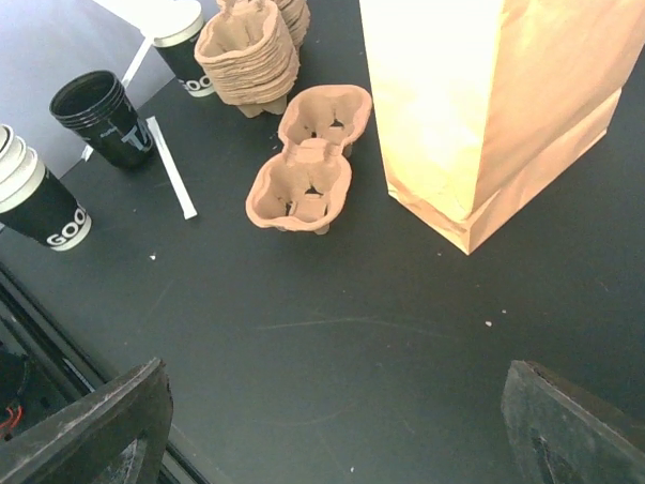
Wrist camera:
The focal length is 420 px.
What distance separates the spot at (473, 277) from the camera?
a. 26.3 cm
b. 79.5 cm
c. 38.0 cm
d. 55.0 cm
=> c
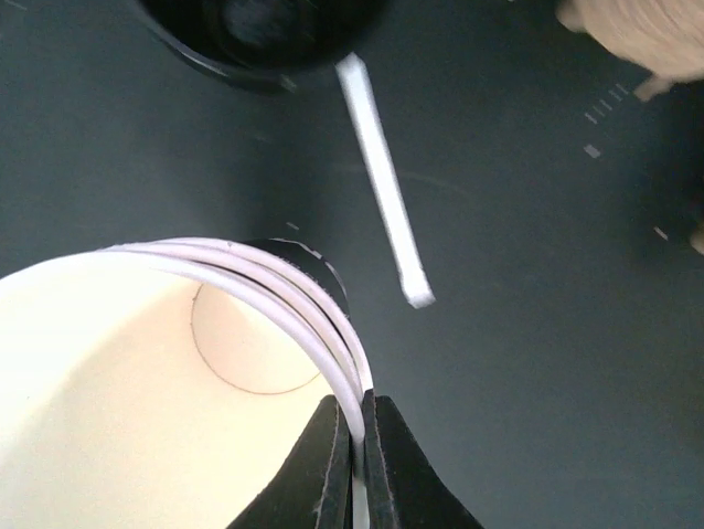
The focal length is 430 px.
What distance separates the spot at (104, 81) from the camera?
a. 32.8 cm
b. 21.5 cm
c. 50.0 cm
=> b
